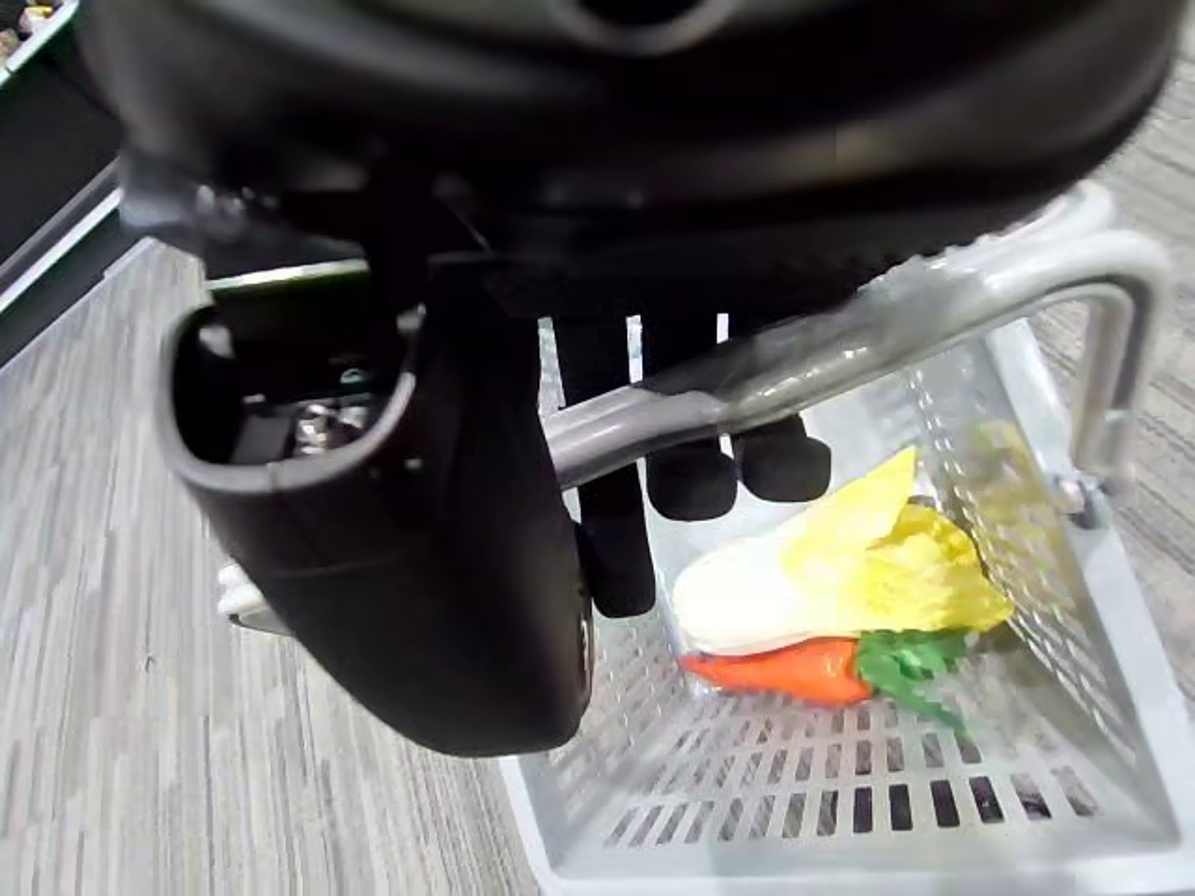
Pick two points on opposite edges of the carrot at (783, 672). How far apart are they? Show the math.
Actual size ≈ 10.4 cm
Opposite edges: (693, 672), (854, 672)
Size in pixels = 854 − 693 = 161 px
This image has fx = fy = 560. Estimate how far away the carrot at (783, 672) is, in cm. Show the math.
Distance from the camera = focal length × actual size ÷ size in pixels = 560 × 10.4 ÷ 161 = 36.2 cm
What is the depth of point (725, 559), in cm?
39.7
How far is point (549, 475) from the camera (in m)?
0.08
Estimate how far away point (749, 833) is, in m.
0.27
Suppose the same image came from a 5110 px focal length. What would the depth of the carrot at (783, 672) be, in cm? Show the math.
Distance from the camera = focal length × actual size ÷ size in pixels = 5110 × 10.4 ÷ 161 = 330.1 cm
